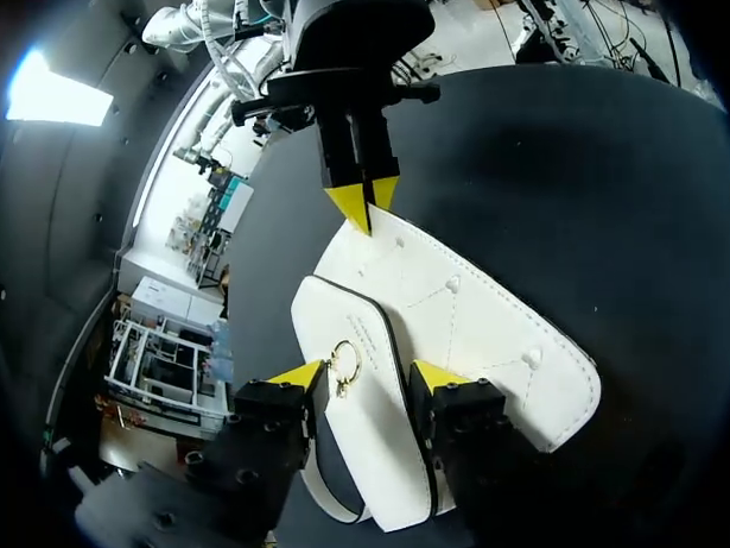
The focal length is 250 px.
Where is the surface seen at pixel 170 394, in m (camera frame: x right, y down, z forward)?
(-2.663, 1.625, 2.362)

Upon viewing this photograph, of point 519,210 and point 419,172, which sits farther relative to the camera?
point 419,172

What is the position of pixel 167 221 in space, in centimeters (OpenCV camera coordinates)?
(-452.0, -120.7, 437.2)

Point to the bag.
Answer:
(487, 327)

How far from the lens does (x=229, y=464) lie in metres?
0.048

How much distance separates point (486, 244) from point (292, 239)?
1.193 feet

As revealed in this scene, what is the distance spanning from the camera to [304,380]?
0.100m

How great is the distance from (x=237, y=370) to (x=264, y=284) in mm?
203

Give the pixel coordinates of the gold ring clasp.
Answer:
[346,363]

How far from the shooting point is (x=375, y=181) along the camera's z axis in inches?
6.37

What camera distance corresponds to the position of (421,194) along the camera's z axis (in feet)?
0.731

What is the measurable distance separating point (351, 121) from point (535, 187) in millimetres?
135

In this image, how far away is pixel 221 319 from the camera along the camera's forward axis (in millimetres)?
3577

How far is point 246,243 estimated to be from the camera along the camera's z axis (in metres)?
0.861

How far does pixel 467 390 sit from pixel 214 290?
6040 mm

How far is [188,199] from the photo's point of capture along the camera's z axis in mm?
4381

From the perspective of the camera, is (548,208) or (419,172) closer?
(548,208)

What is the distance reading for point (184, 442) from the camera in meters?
2.121

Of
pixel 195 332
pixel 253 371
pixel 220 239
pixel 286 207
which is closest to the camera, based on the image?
pixel 253 371
